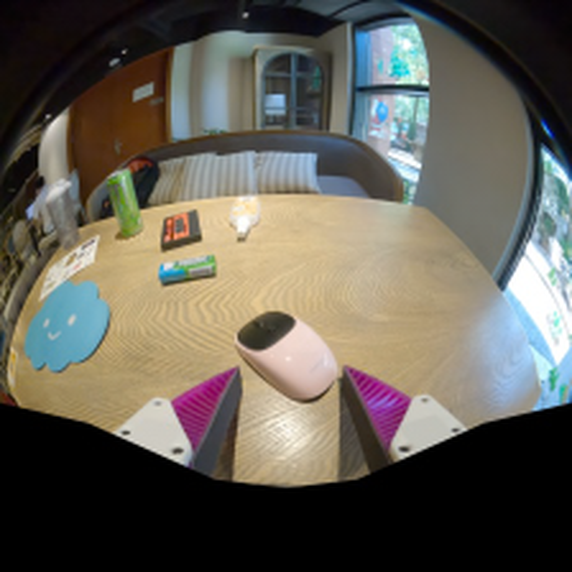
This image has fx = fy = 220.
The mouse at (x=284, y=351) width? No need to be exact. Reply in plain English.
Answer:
The estimated width of the mouse at (x=284, y=351) is 6 cm.
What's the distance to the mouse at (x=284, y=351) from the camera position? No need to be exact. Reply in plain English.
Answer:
Measured from the camera, the mouse at (x=284, y=351) is 19 cm away.
